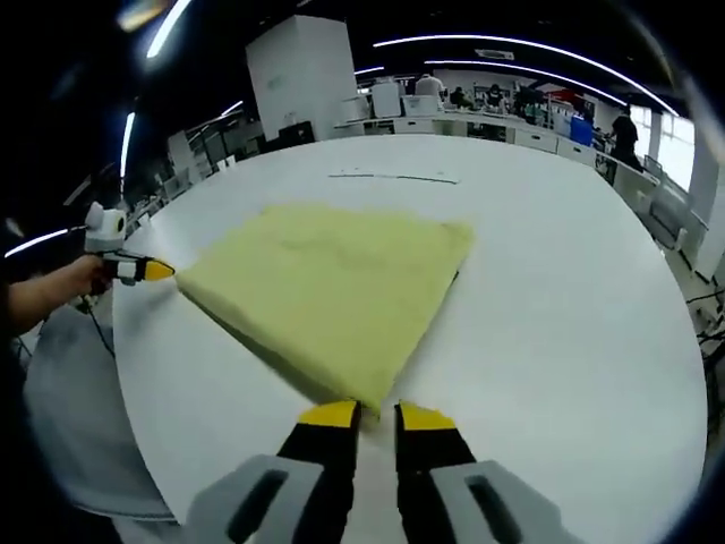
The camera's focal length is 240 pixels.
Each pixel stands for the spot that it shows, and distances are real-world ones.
Straight-line distance, the spot at (298, 477) to the spot at (387, 193)? -> about 0.390m
Order the spot at (195, 253) and the spot at (532, 254) by distance to the camera: which is closest? -> the spot at (532, 254)
How far away from the viewer does the spot at (387, 193) sit? -> about 0.371m
What's the depth of the spot at (298, 477) in this frame? -> about 0.050m
